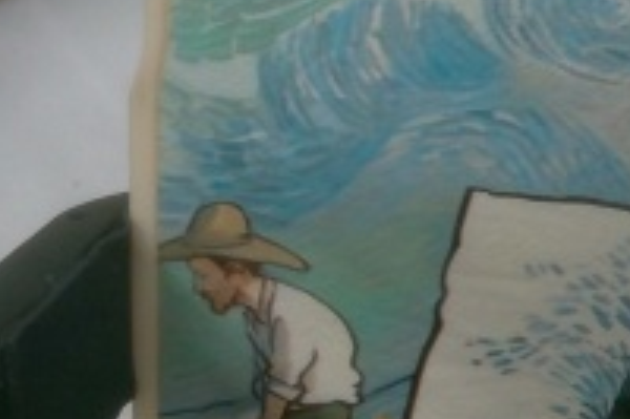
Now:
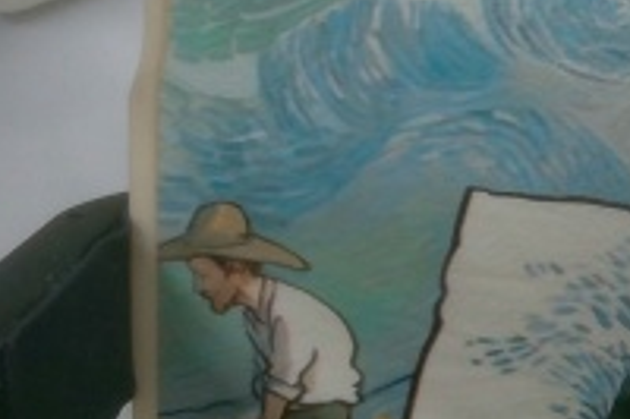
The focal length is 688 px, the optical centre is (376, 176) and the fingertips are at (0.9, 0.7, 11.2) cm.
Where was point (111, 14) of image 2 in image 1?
[52, 9]
